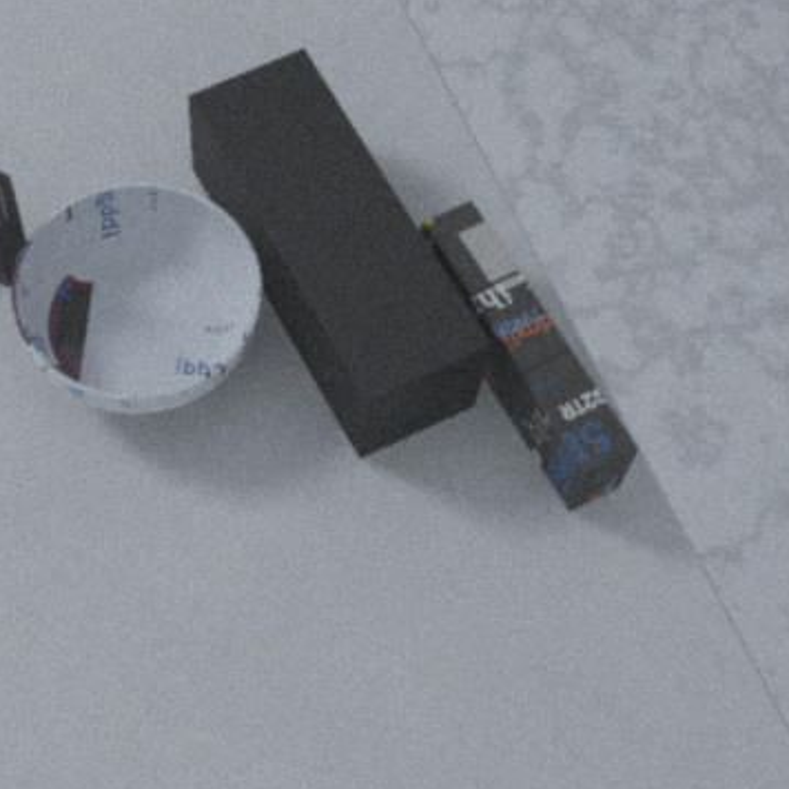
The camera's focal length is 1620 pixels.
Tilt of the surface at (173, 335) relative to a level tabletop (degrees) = 0
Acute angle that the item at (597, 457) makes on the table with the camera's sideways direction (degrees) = 61
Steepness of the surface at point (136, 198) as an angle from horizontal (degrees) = 82
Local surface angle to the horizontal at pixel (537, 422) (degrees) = 89
